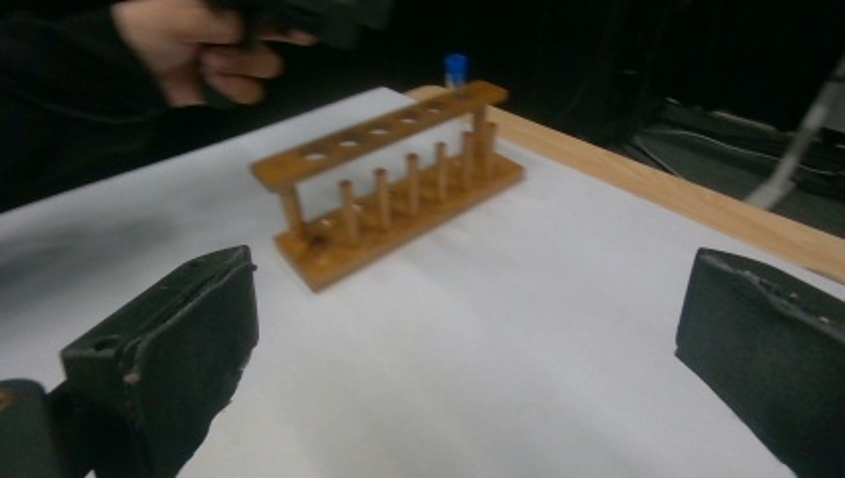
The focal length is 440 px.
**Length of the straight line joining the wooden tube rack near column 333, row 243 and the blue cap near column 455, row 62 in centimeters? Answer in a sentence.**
From the wooden tube rack near column 333, row 243 to the blue cap near column 455, row 62 it is 18.3cm.

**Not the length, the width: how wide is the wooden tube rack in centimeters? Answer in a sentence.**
The span of the wooden tube rack from edge to edge is 10.2cm.

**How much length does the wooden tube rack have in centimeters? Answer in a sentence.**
At its longest, the wooden tube rack measures roughly 19.1cm.

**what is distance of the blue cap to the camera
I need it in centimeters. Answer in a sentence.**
Seen from the camera, the blue cap lies at a depth of 36.4cm.

